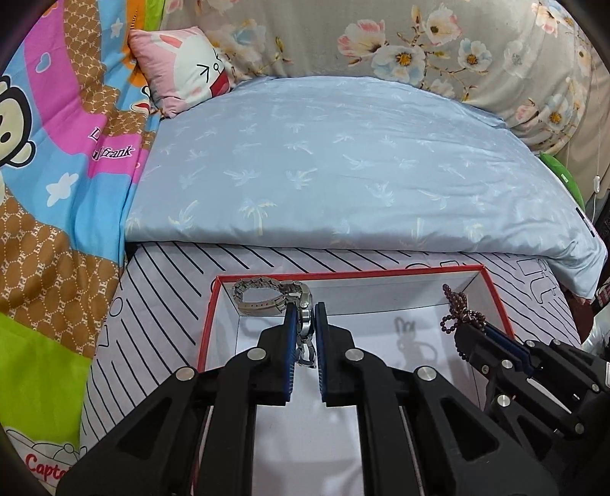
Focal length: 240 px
From the viewpoint of this photo, the red-rimmed box located at (492,290) is 152 mm away.
Pixel (470,384) sits 150 mm from the camera.
Seen from the camera, the watch located at (263,294) lies at a depth of 171 mm.
Taking depth into account, the watch located at (263,294) and the red-rimmed box located at (492,290) are 193 mm apart.
Relative to pixel (357,303), pixel (354,237) is further back by 42 mm.
From the look of it, pixel (497,341) is 97 mm from the camera.
